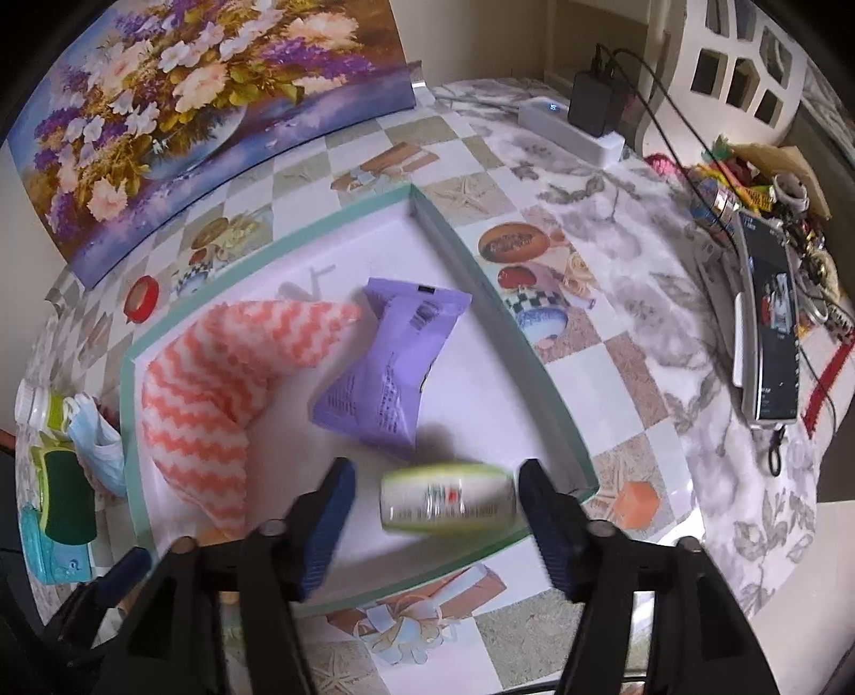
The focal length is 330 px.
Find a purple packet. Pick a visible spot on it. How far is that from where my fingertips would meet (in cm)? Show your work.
Where the fingertips would meet: at (435, 466), depth ≈ 12.9 cm
Purple packet: at (390, 364), depth ≈ 15.5 cm
Forward = object depth − fingertip depth = 15.5 − 12.9 = 2.6 cm
Right of the fingertips ≈ -2.1 cm
Down from the fingertips ≈ -4.2 cm
Total distance = √(forward² + right² + down²) = √(2.6² + (-2.1)² + (-4.2)²) = 5.4 cm
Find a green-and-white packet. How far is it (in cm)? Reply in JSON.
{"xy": [449, 499], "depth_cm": 10.8}
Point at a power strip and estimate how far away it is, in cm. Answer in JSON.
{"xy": [572, 129], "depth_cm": 23.3}
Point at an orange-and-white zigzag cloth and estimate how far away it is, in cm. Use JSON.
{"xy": [214, 375], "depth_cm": 15.5}
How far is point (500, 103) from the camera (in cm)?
29.9
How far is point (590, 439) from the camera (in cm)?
16.9
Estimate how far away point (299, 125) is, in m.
0.286
